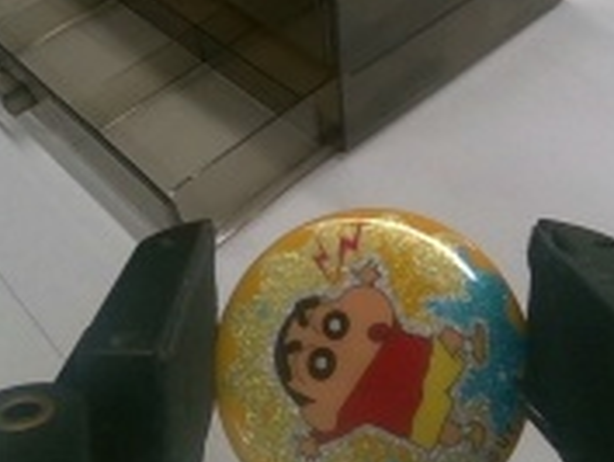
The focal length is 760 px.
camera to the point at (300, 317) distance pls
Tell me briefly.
The depth is 8.7 centimeters.
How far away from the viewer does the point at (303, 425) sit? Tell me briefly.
Estimated at 8.7 centimeters.
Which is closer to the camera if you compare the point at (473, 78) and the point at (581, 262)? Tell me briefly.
Pretty sure it's the point at (581, 262).
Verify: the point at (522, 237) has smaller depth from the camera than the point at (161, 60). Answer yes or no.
Yes.
